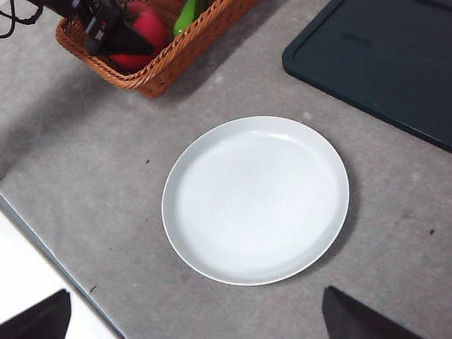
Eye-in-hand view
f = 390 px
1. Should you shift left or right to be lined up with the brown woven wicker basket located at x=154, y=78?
Left
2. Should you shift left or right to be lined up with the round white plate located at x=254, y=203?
Right
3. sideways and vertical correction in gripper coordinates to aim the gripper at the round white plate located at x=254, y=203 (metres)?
Right by 0.058 m / down by 0.069 m
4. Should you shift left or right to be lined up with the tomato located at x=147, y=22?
Left
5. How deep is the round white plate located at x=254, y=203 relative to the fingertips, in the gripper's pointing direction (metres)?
Roughly 0.266 m
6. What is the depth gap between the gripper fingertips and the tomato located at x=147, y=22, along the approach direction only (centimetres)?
Roughly 42.6 cm
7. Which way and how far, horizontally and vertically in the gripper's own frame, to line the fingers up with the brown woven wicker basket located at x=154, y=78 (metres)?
Left by 0.049 m / up by 0.047 m
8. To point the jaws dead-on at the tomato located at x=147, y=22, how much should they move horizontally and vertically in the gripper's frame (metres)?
Left by 0.061 m / up by 0.109 m
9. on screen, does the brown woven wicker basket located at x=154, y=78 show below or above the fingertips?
Above
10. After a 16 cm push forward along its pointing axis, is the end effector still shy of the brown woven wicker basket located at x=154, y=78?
Yep
